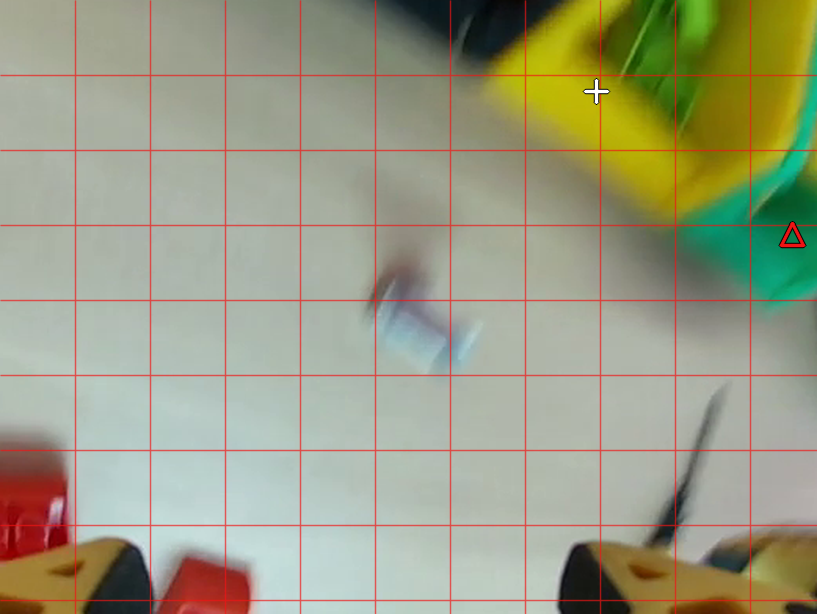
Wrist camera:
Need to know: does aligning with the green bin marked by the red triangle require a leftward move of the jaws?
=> No
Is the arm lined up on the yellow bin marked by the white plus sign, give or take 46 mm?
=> No
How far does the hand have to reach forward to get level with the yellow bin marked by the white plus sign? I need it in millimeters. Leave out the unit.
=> 163
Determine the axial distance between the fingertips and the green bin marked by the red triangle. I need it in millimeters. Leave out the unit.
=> 224
